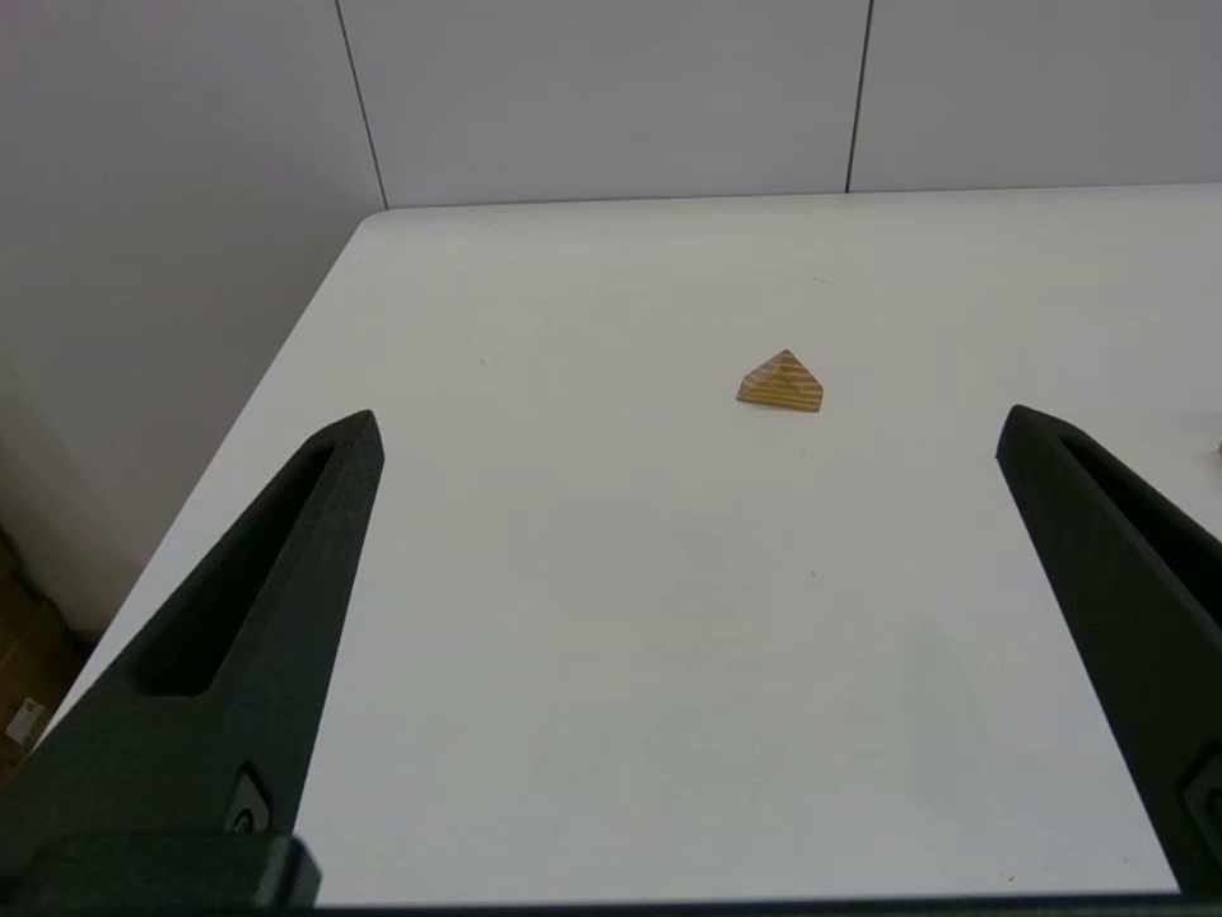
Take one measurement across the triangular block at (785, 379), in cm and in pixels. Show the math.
Physical span ~ 4.2 cm
Edges: (748, 374), (820, 384)
Span in pixels = sqrt((820 - 748)**2 + (384 - 374)**2) = 73 px
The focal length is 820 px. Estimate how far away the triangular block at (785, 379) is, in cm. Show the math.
Depth = focal length * physical span / span in pixels = 820 * 4.2 / 73 = 47.2 cm
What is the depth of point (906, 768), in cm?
30.6
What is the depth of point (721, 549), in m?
0.395
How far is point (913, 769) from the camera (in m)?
0.306
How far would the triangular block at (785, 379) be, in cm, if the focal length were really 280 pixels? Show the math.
Depth = focal length * physical span / span in pixels = 280 * 4.2 / 73 = 16.1 cm
